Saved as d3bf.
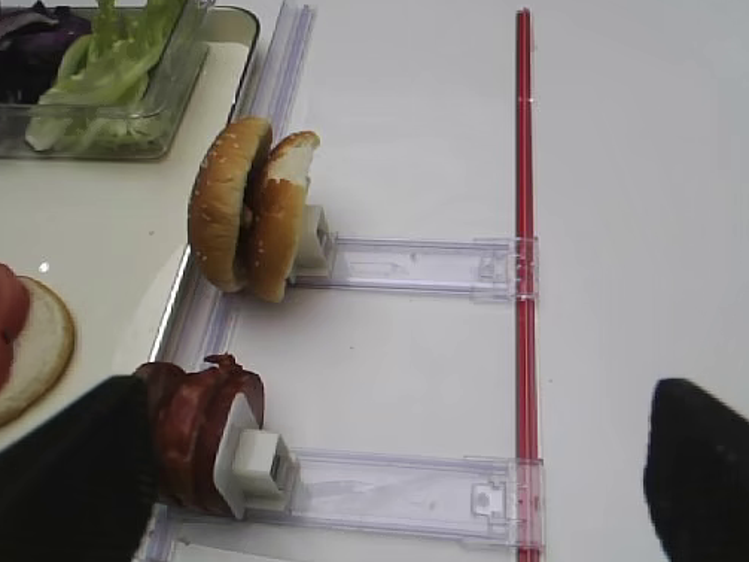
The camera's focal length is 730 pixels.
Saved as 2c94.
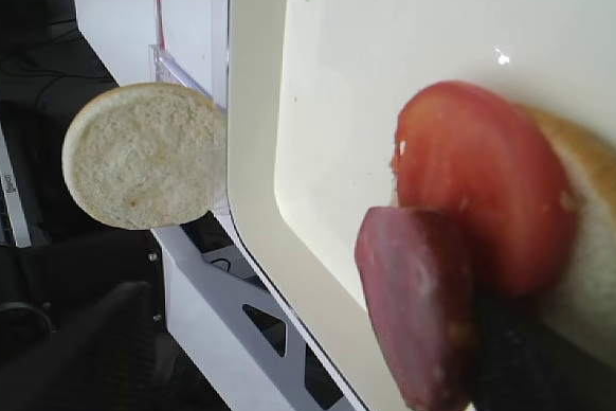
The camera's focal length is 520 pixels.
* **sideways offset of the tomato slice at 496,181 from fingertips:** Right by 4.4 centimeters.
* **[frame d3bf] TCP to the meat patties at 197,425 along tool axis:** 14.8 centimeters.
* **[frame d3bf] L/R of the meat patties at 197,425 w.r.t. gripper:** Left.
